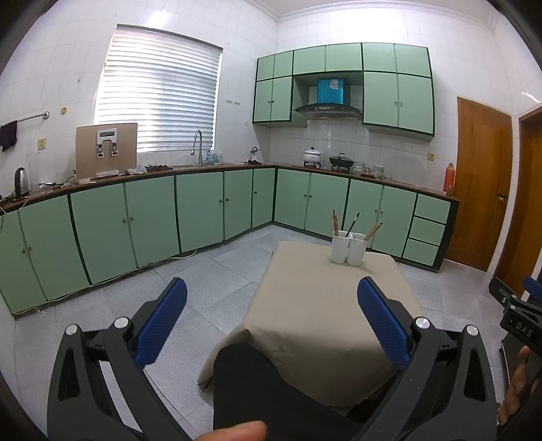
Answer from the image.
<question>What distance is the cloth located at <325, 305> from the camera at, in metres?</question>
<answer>0.588 metres</answer>
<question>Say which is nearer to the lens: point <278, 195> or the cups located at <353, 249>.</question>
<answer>the cups located at <353, 249></answer>
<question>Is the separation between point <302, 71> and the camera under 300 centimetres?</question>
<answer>yes</answer>
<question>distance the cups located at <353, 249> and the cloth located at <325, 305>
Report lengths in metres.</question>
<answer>0.325 metres</answer>
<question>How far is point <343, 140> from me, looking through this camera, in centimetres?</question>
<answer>249.8 centimetres</answer>
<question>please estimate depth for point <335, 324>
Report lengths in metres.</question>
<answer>0.513 metres</answer>
